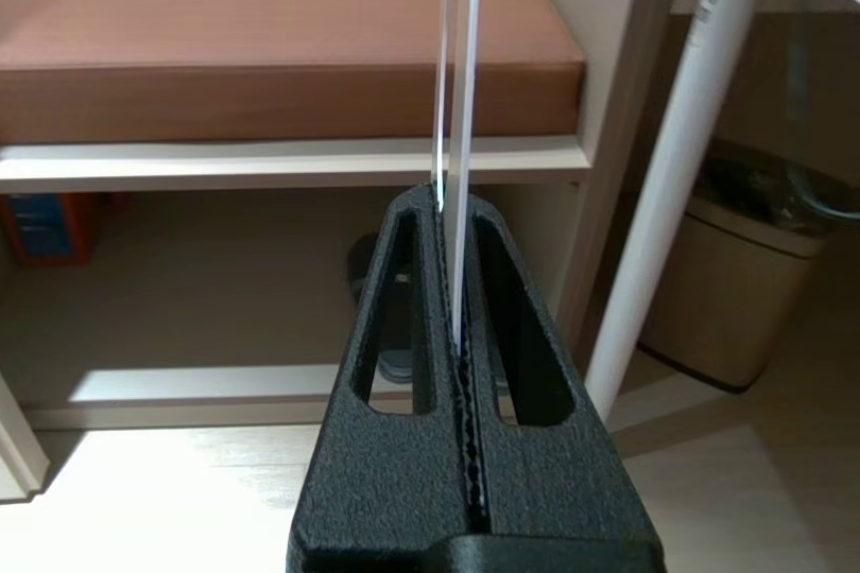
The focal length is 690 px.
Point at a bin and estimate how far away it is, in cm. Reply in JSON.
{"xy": [738, 285], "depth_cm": 89.7}
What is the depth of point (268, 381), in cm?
95.7
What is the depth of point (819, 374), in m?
1.034
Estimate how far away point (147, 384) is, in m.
0.947
